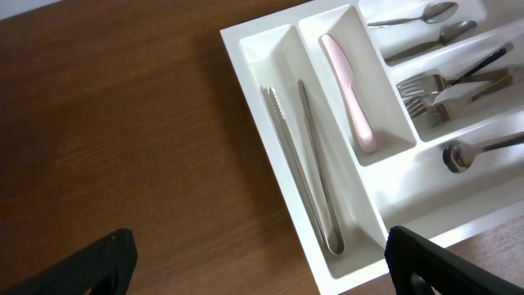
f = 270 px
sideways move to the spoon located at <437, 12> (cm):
right: 25
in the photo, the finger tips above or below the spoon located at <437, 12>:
below
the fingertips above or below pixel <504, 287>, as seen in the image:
above
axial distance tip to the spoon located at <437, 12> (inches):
14
